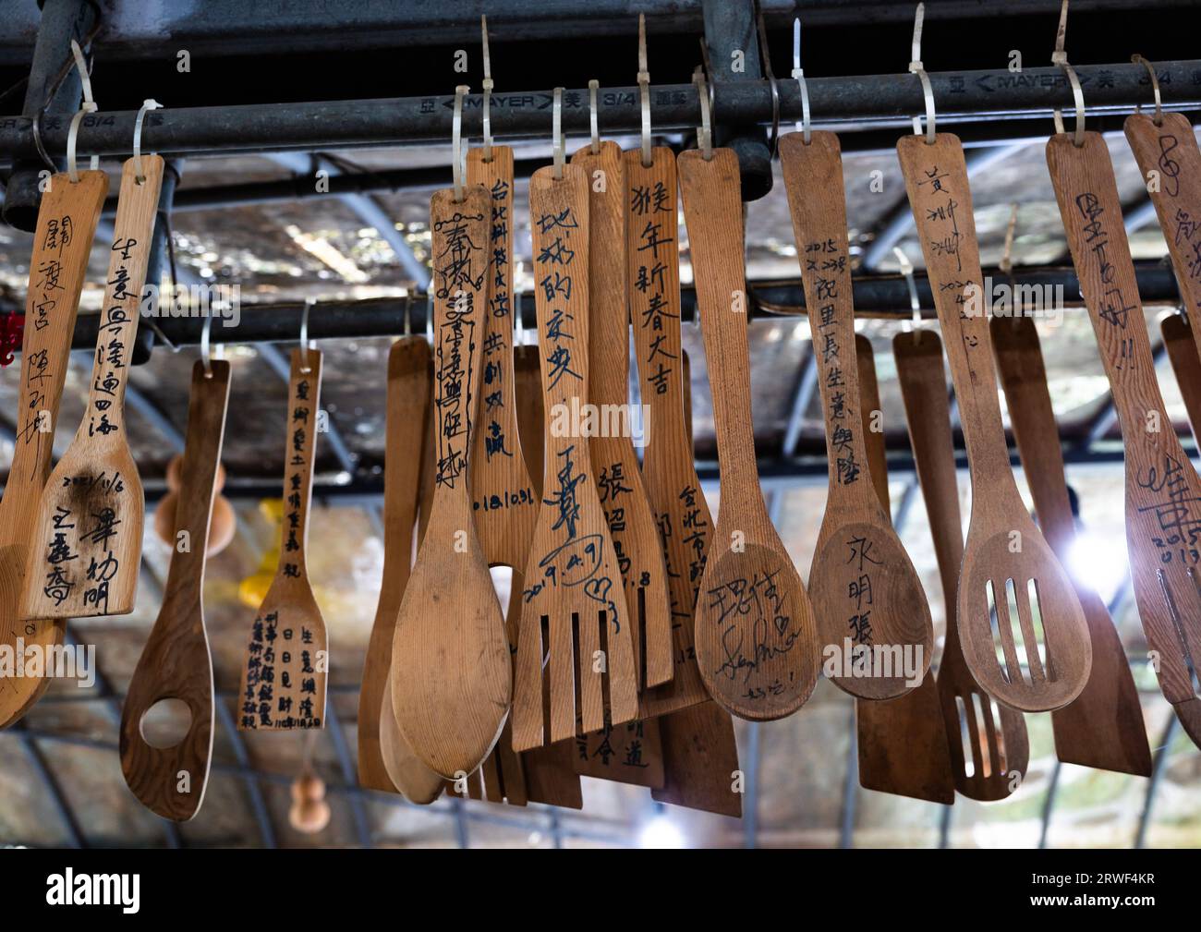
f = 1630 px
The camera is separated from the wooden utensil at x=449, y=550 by 840mm.
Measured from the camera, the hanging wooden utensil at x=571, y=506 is 839mm away.
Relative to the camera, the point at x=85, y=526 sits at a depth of 848mm.
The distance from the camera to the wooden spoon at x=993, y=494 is 847mm.
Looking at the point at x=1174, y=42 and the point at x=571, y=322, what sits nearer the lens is the point at x=571, y=322.
